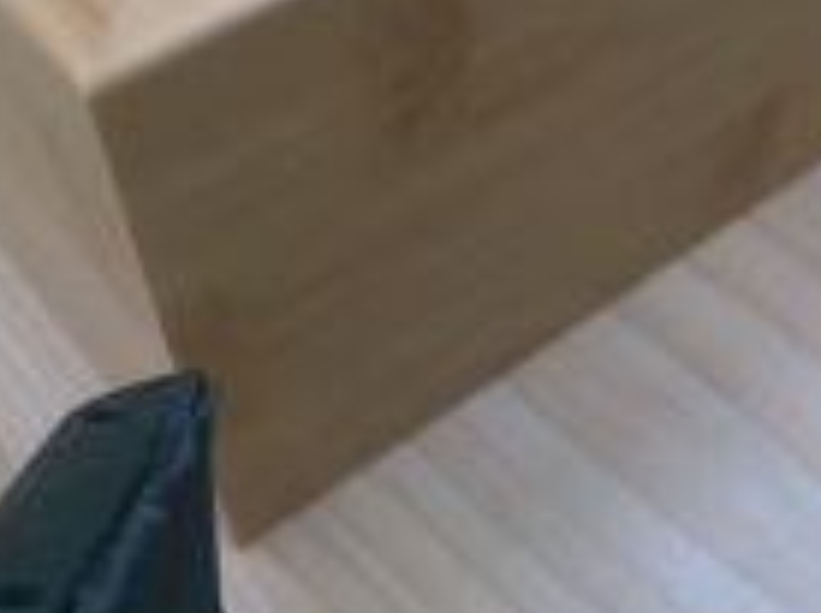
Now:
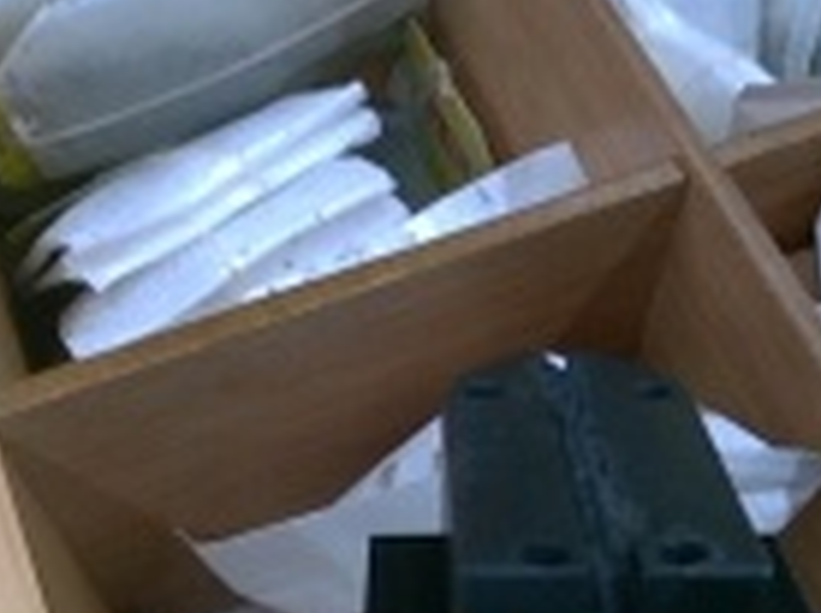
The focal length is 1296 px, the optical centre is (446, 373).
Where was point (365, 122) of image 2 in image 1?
out of view
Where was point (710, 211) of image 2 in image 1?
out of view
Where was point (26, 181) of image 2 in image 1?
out of view
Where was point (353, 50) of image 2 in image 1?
out of view
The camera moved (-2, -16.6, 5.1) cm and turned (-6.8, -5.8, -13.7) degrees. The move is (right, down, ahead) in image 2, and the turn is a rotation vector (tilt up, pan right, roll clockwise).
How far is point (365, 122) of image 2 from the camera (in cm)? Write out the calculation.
Match in image 1: out of view, so can't triangulate
Estimated depth: about 15.4 cm
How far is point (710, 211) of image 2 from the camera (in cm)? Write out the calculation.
Match in image 1: out of view, so can't triangulate
Estimated depth: about 12.1 cm
